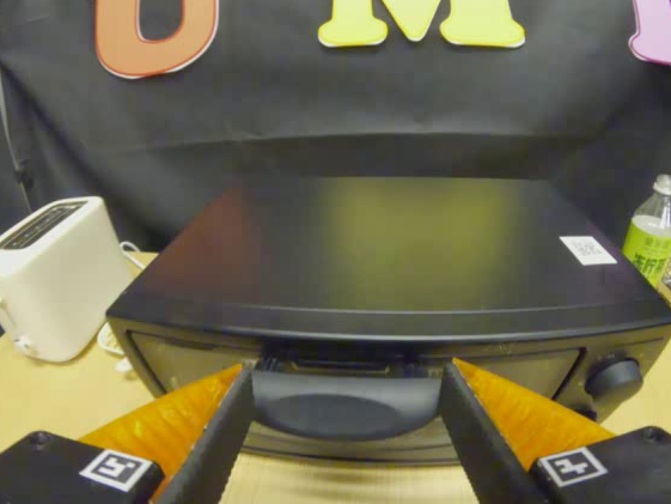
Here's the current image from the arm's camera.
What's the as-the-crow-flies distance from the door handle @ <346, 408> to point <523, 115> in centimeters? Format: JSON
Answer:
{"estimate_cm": 60.5}
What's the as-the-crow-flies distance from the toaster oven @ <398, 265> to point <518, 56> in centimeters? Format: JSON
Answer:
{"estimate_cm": 54.3}
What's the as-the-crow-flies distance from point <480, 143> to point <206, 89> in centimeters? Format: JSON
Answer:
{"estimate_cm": 47.4}
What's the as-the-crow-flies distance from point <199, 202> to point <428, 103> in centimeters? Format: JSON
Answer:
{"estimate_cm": 44.3}
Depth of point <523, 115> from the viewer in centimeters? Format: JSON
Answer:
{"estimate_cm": 54.4}
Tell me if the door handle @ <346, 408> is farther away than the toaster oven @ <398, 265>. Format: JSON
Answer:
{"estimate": false}
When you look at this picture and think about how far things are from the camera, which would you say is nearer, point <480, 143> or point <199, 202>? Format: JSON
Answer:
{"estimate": "point <480, 143>"}
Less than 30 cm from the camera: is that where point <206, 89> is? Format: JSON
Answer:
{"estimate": false}
